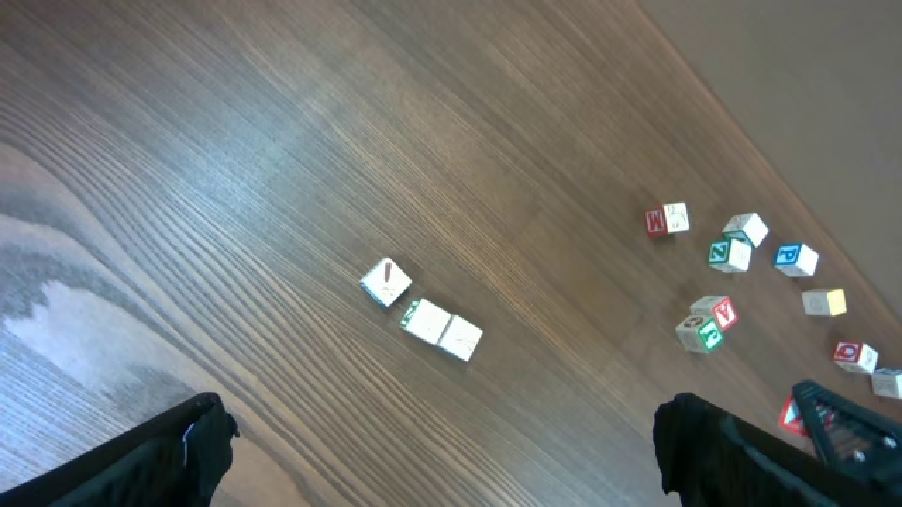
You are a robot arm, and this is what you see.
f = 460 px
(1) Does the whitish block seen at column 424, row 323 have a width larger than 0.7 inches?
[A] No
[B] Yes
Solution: B
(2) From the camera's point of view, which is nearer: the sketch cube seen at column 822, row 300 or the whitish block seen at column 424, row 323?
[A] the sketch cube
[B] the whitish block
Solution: B
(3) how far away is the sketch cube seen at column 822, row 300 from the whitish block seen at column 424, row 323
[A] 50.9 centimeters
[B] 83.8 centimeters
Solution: A
